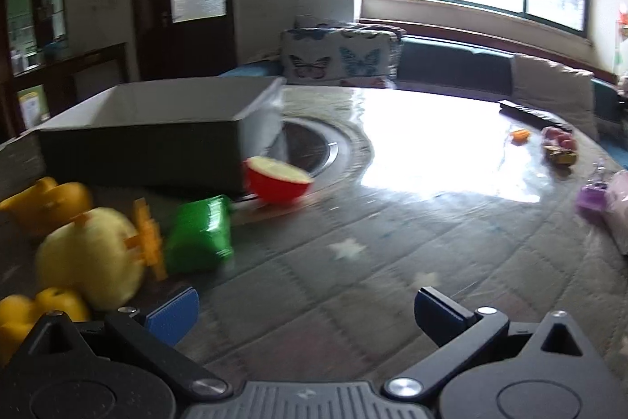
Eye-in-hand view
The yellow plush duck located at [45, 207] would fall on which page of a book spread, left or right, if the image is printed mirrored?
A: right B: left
A
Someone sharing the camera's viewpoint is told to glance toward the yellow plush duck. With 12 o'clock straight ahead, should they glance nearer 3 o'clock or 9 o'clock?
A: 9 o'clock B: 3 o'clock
A
